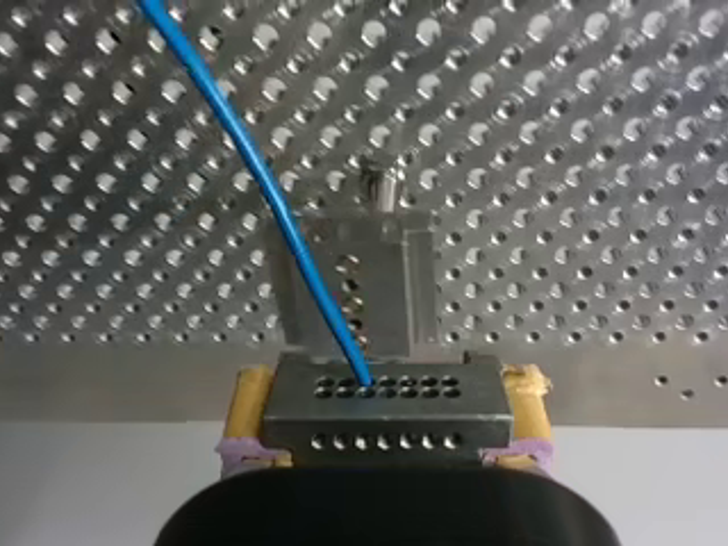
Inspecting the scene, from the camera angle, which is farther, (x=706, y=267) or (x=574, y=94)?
(x=706, y=267)

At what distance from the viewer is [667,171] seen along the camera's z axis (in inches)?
10.88

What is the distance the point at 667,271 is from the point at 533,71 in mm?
116

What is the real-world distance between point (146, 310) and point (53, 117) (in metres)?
0.10

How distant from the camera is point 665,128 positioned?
10.44 inches

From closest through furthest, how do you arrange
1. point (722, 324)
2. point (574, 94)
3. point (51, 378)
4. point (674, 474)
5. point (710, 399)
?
point (574, 94) → point (722, 324) → point (710, 399) → point (51, 378) → point (674, 474)

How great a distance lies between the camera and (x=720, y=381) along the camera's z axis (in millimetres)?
346

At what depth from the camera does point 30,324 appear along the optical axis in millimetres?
357

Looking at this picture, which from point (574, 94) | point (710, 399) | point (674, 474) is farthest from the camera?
point (674, 474)

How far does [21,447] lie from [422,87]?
537mm

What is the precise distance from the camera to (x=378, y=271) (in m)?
0.18

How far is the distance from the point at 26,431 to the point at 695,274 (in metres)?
0.58

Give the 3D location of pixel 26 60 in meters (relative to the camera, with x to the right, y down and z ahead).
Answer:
(-0.129, -0.081, 0.269)

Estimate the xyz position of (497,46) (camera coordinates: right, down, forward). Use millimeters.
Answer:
(49, -82, 252)

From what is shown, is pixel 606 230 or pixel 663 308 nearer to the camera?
pixel 606 230

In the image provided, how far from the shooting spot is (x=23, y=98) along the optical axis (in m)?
0.28

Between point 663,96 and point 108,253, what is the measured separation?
0.25 meters

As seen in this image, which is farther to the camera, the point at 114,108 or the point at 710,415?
the point at 710,415

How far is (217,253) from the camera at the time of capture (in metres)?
0.32

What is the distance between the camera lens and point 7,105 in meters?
0.28

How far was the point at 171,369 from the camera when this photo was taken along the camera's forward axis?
0.37 meters

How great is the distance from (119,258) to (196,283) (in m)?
0.04

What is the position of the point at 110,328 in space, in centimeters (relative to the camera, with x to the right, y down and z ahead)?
(-13.0, 2.9, 35.5)
